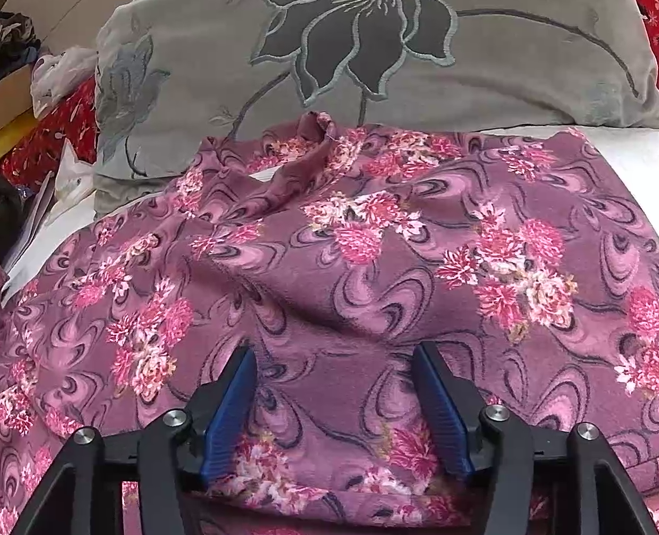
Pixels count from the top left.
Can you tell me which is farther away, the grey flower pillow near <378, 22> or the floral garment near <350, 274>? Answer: Measured from the camera, the farther of the grey flower pillow near <378, 22> and the floral garment near <350, 274> is the grey flower pillow.
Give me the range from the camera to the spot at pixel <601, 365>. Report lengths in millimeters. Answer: The depth of the spot at pixel <601, 365> is 82 millimeters.
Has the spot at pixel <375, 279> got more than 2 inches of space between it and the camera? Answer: Yes
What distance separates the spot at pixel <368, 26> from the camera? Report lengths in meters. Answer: Relative to the camera, the spot at pixel <368, 26> sits at a depth of 0.199 meters.
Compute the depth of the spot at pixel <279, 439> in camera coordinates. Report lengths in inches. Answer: Seen from the camera, the spot at pixel <279, 439> lies at a depth of 3.8 inches.
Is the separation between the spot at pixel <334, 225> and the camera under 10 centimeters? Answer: No
